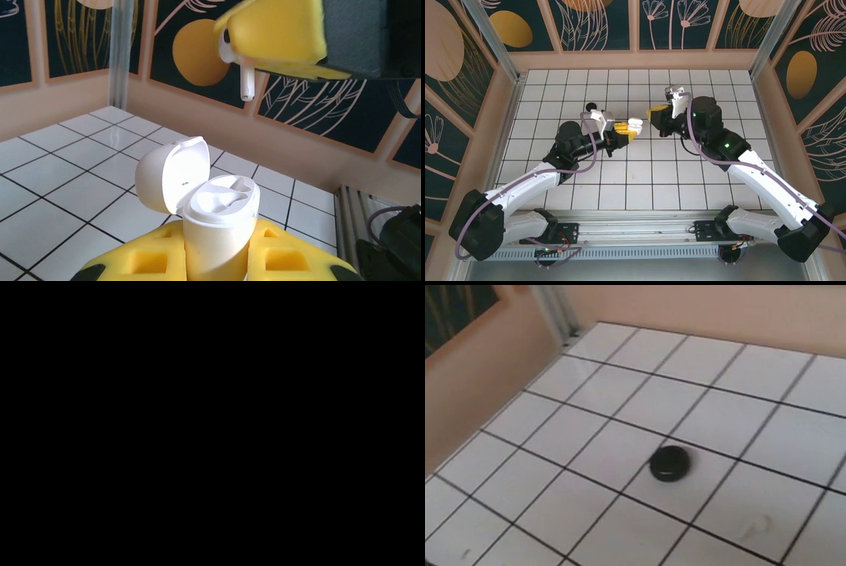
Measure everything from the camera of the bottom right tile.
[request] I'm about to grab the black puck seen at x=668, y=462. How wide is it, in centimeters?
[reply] 5.1 cm or so.
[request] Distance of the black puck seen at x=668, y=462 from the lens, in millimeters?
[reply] I'd say 553 mm.
